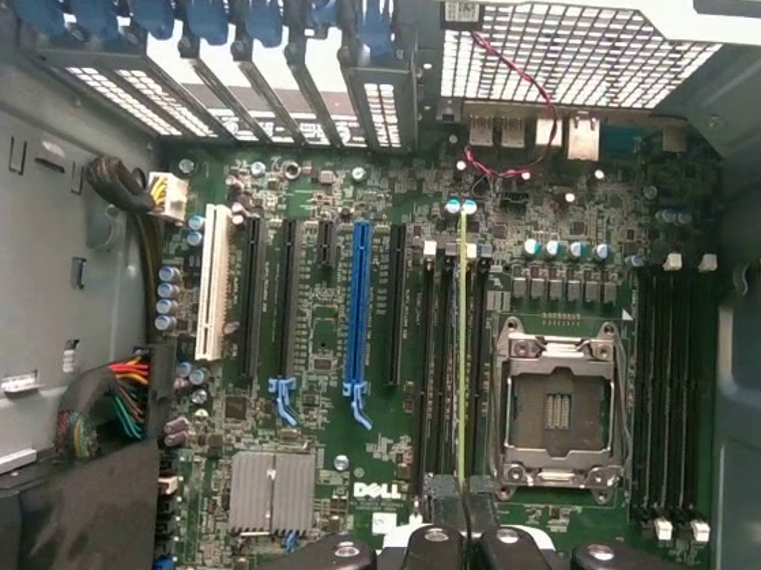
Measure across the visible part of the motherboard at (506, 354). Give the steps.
Actual size ≈ 30.7 cm
Opposite edges: (178, 368), (715, 346)
Size in pixels = √((715 − 178)² + (368 − 346)²) = 537 px
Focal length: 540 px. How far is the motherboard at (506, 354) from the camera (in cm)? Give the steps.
Distance from the camera = focal length × actual size ÷ size in pixels = 540 × 30.7 ÷ 537 = 30.9 cm
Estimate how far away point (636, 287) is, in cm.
31.0
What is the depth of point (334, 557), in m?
0.085
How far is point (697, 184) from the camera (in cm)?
31.5
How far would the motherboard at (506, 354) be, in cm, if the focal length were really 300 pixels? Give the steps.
Distance from the camera = focal length × actual size ÷ size in pixels = 300 × 30.7 ÷ 537 = 17.2 cm
